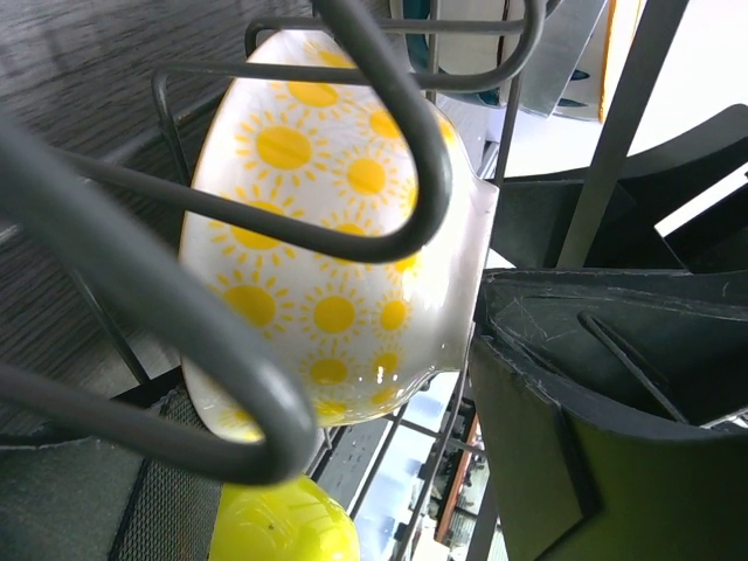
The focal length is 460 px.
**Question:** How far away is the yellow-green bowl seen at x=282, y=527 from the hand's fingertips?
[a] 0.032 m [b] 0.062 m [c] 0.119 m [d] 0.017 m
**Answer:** [b] 0.062 m

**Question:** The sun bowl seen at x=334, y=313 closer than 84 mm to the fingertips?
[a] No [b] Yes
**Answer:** [b] Yes

